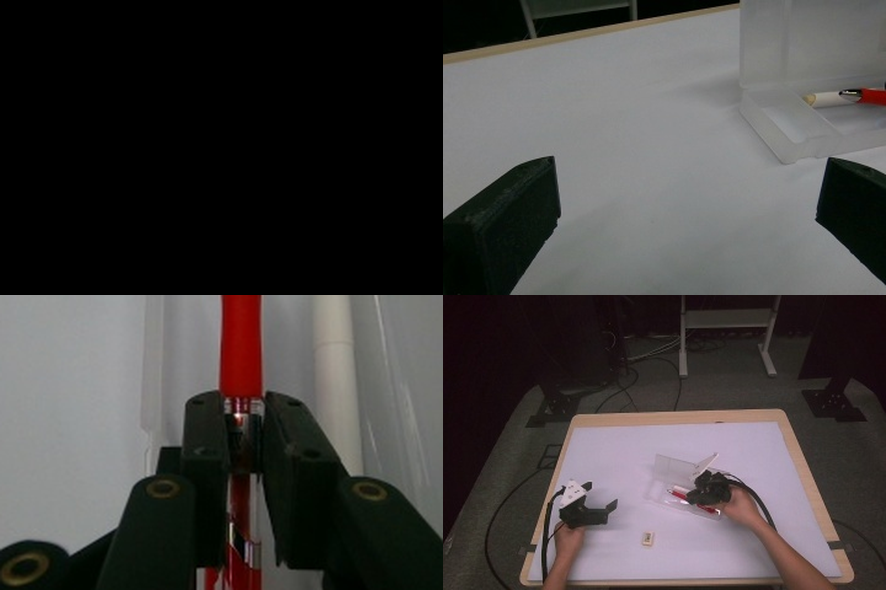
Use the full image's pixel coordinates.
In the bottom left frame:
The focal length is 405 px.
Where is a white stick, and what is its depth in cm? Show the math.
Location: (336, 362)
Opposite edges: (315, 374), (354, 371)
Span in pixels = sqrt((354 - 315)^2 + (374 - 371)^2) = 39 px
True span ≈ 1.1 cm
Depth = focal length * true span / span in pixels = 405 * 1.1 / 39 = 11.4 cm
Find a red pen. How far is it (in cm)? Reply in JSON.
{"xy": [239, 327], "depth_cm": 9.5}
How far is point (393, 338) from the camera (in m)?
0.139
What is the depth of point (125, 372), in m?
0.140
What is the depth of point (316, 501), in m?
0.069
